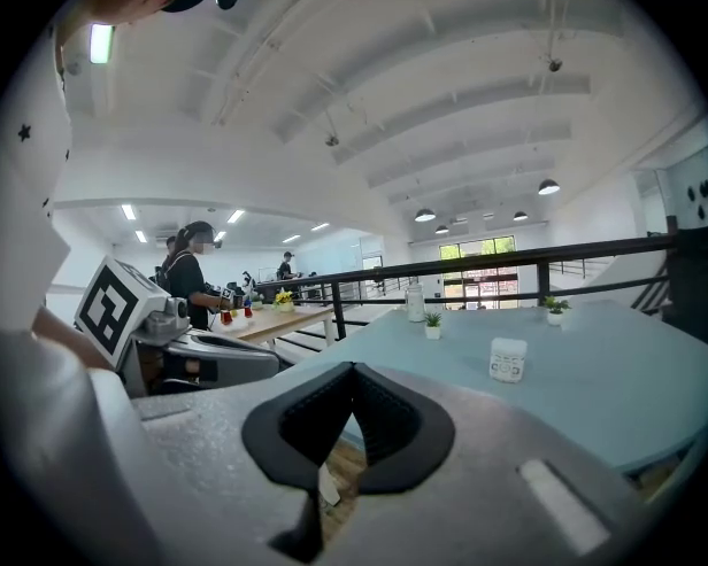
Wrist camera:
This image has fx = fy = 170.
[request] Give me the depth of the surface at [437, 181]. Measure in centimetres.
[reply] Maybe 424.3 cm.
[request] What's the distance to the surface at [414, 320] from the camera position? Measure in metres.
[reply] Depth: 0.755 m.
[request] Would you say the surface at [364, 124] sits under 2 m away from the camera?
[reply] No.
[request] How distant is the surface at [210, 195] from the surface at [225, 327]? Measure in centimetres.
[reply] Around 229.6 cm.
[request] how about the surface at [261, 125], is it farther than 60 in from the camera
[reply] Yes.
